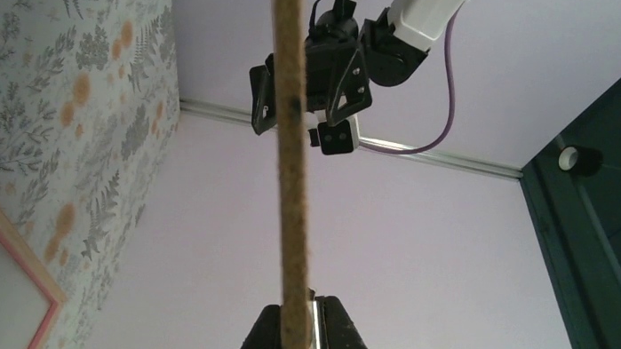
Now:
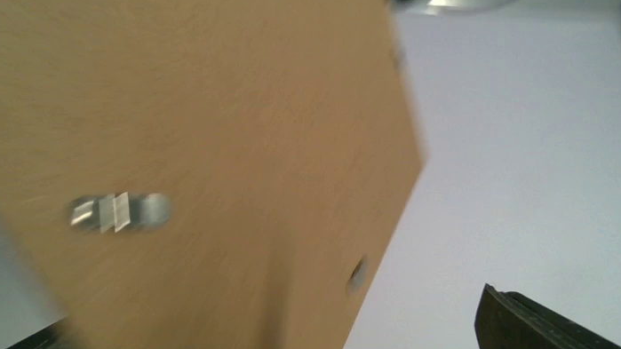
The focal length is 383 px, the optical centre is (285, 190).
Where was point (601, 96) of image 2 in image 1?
[510, 241]
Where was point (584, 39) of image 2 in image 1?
[494, 191]
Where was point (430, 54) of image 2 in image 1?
[369, 186]
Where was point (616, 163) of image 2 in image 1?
[524, 304]
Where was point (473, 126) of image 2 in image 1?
[403, 255]
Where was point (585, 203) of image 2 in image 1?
[500, 340]
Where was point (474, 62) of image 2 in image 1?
[406, 198]
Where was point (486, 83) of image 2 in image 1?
[415, 218]
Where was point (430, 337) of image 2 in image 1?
out of view
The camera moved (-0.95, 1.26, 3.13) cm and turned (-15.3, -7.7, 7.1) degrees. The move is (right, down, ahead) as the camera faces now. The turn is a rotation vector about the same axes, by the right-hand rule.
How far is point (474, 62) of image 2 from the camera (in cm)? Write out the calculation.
In image 1: (406, 198)
Lens distortion: small
Without the rotation = (406, 198) rotated by (15.3, 7.7, -7.1) degrees = (465, 71)
Parallax in x = 465 - 474 = -9 px, too small to triangulate
Estimated depth ≈ 81.9 cm
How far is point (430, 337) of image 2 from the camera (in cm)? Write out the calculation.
In image 1: out of view, so can't triangulate
Estimated depth ≈ 61.5 cm
